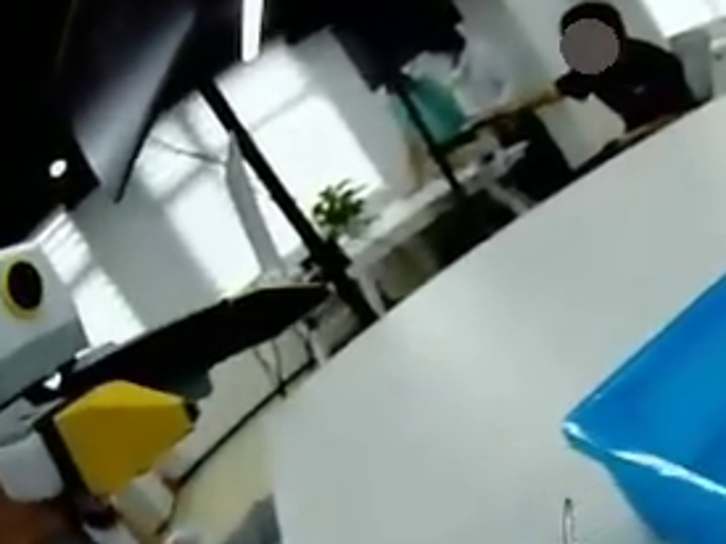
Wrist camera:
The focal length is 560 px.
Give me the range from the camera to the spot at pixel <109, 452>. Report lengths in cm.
13.3 centimeters

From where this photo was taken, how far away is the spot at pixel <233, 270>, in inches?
166.0 inches

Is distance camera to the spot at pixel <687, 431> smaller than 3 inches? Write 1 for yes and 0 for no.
0

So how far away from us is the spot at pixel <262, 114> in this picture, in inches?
169.0 inches

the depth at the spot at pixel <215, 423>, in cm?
424.1 centimeters

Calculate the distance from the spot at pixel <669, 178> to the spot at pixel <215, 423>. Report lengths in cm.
417.9 centimeters

